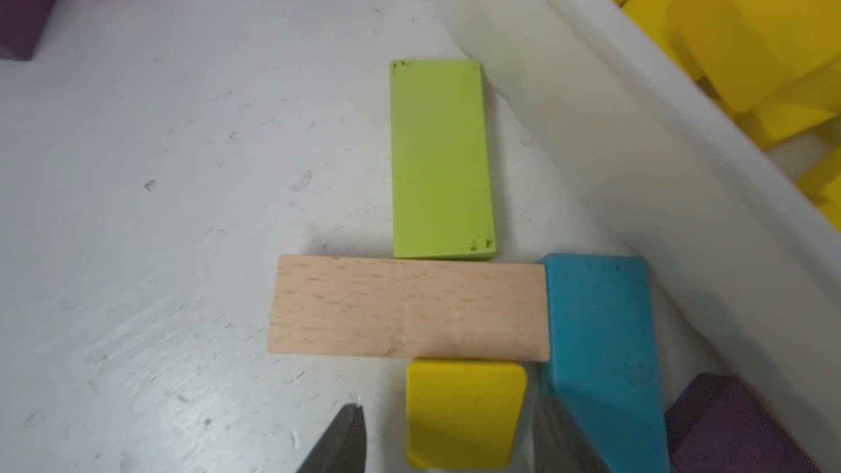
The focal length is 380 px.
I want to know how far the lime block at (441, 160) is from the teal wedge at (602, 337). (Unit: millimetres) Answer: 60mm
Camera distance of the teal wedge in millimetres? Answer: 96mm
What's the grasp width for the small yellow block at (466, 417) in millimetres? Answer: 27mm
